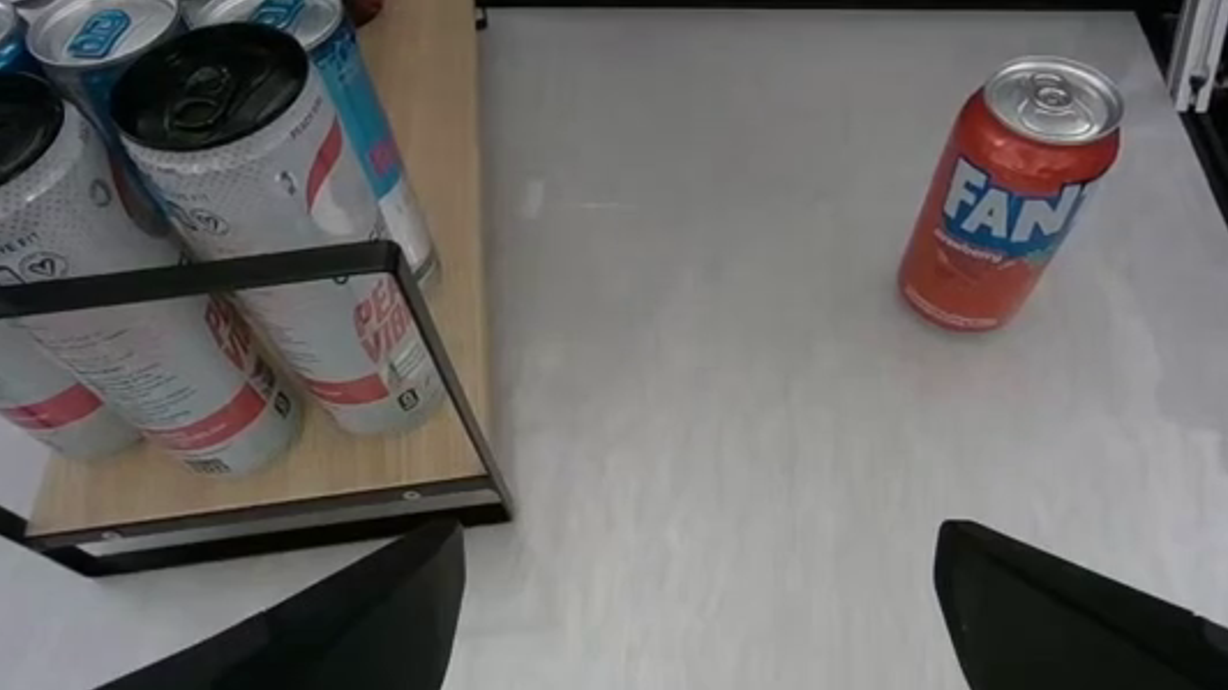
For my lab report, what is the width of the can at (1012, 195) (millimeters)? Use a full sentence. The estimated width of the can at (1012, 195) is 64 millimeters.
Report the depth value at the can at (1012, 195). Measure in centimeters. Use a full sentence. The can at (1012, 195) is at a depth of 30.8 centimeters.
